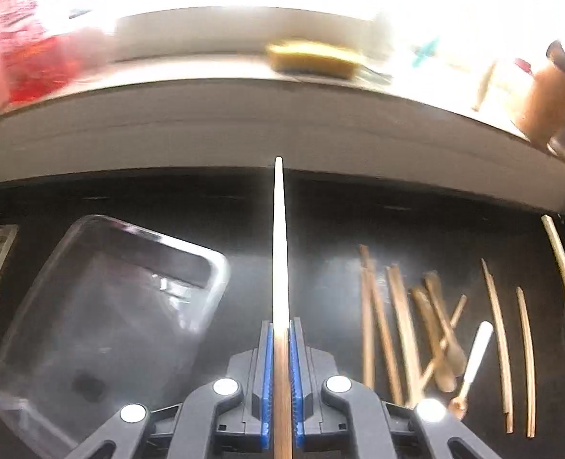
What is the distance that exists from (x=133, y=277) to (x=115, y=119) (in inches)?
7.96

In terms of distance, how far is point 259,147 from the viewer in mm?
375

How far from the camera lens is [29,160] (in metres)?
0.34

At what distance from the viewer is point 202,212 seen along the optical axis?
396 millimetres

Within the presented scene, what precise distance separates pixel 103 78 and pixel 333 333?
41.9cm

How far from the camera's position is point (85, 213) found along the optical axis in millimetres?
377

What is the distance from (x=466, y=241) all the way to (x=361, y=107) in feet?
0.91

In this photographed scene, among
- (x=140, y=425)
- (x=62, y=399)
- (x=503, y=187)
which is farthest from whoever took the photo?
(x=503, y=187)

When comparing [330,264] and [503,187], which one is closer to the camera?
[330,264]

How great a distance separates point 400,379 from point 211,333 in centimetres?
21.4

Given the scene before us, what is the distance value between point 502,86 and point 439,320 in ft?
1.32

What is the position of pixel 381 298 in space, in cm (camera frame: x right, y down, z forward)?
(12.1, 8.2, 34.2)

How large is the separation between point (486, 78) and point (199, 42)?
39.4 centimetres

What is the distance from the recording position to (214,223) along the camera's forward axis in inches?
15.23

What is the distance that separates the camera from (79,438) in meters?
0.19

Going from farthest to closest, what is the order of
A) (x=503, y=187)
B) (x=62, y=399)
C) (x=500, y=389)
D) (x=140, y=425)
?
(x=503, y=187) > (x=500, y=389) > (x=62, y=399) > (x=140, y=425)

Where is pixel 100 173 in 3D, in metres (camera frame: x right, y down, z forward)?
(-0.268, -0.089, 0.377)

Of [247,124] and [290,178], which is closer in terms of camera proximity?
[247,124]

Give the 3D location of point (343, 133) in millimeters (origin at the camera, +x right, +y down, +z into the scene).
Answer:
(78, -124, 361)

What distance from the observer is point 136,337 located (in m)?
0.28

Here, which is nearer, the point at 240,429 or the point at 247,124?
the point at 240,429

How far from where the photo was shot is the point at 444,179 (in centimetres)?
41.9

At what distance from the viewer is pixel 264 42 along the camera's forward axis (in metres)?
0.34
